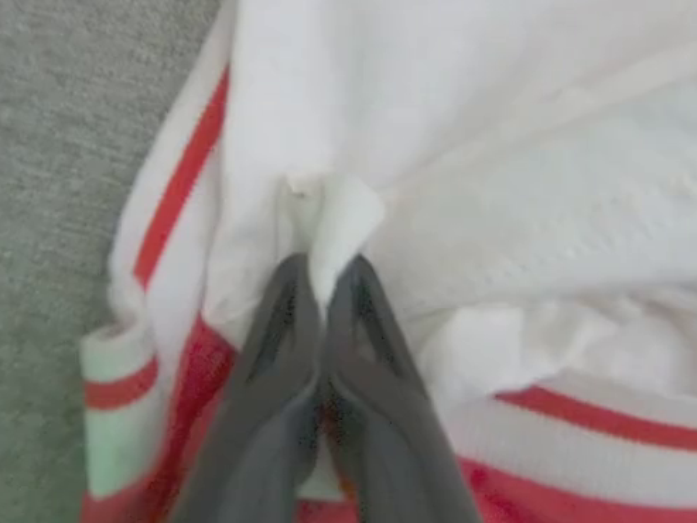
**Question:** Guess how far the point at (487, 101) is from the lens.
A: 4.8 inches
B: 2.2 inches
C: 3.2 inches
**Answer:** A

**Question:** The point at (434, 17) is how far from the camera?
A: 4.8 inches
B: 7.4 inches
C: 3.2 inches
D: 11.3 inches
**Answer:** A

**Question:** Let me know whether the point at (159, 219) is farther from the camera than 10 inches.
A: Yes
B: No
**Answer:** B

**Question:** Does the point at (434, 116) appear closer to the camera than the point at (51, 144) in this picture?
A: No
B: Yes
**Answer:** A

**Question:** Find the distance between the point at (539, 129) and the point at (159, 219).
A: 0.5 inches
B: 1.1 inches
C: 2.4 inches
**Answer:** C

